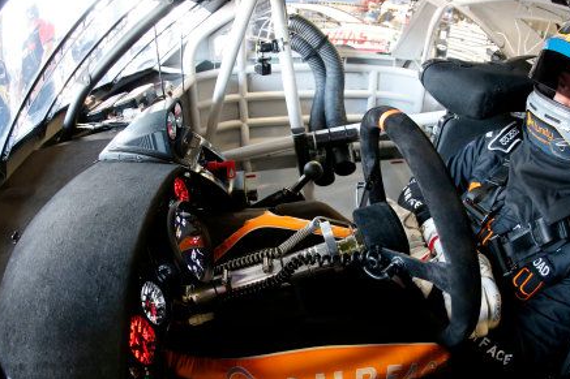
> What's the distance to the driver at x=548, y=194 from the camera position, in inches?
around 44.6 inches
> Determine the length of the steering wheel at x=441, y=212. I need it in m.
around 0.339 meters
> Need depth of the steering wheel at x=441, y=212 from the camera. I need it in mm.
around 745 millimeters
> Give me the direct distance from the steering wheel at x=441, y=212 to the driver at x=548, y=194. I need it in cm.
around 48.8 centimeters
